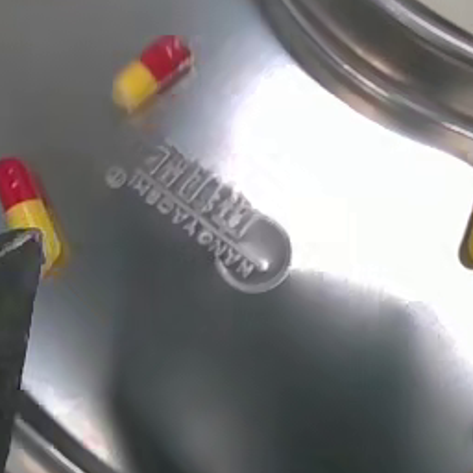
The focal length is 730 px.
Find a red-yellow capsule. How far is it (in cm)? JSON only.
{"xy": [167, 58], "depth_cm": 15.3}
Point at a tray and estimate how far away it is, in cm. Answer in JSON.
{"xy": [261, 385], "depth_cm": 14.0}
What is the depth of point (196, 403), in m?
0.139
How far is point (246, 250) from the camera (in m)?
0.146
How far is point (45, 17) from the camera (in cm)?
15.8
